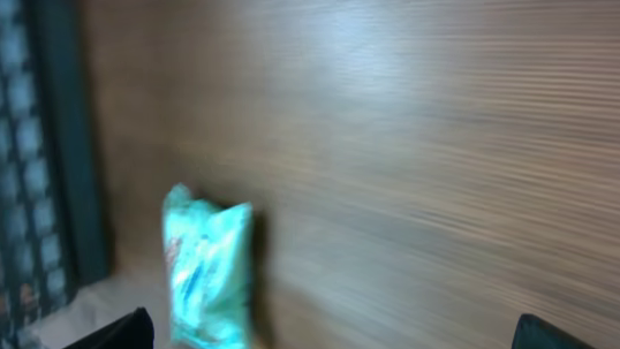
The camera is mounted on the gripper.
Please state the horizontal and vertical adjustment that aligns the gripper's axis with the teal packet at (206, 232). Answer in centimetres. It's 8.6 centimeters left and 5.6 centimeters down.
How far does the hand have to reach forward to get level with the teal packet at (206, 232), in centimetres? 14.6 centimeters or so.
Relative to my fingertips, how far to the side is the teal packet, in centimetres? From here, 8.6 centimeters left.
